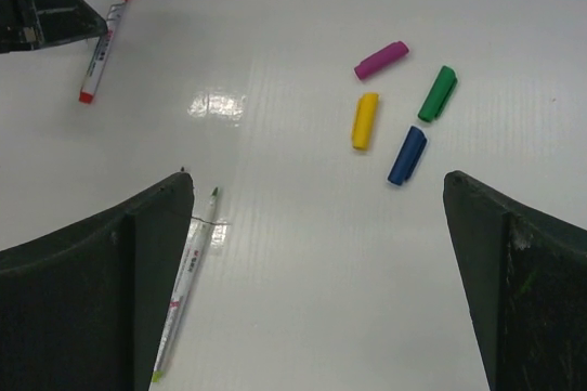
(1) Say someone nudges the green cap near (x=446, y=81) straight toward the middle of the picture. Would it slide left or right?
Solution: Left
(2) Would rotating the camera to the right push the blue cap near (x=415, y=142) further from the centre of view?
Solution: No
